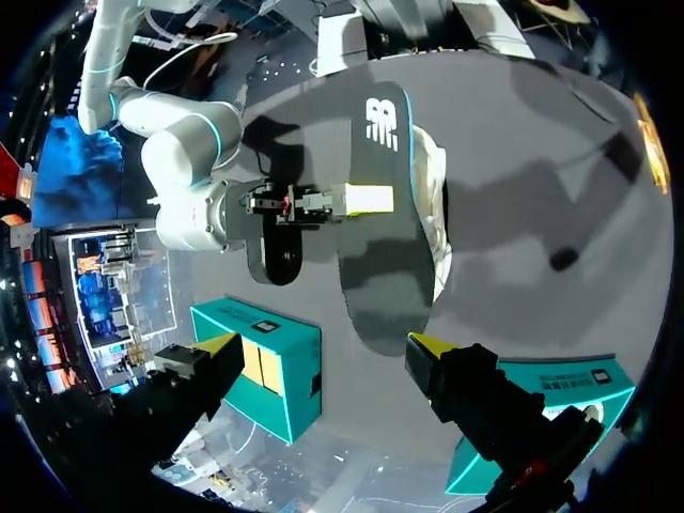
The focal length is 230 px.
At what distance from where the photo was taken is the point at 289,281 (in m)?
0.243

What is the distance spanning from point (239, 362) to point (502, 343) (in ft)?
1.403

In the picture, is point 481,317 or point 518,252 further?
point 481,317

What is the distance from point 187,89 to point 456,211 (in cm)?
411.3

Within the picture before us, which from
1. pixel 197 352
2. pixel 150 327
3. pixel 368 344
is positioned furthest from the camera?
pixel 150 327

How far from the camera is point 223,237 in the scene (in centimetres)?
25.8

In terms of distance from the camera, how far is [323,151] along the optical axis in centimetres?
45.2

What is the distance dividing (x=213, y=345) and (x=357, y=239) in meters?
0.151

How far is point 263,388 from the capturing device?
0.624 meters

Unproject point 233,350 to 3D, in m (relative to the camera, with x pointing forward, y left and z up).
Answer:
(0.094, 0.048, -0.045)

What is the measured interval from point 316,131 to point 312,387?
0.598m

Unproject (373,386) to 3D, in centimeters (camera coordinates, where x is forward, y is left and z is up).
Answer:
(44.7, -9.0, -29.6)

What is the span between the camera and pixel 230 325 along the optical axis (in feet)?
1.553

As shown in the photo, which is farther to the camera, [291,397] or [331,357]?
[331,357]

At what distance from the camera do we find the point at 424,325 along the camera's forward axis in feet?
0.579

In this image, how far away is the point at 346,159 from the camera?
0.428 meters

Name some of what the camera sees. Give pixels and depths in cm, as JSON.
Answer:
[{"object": "insole", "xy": [385, 218], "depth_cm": 18.7}]

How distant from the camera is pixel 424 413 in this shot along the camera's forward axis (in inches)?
15.30
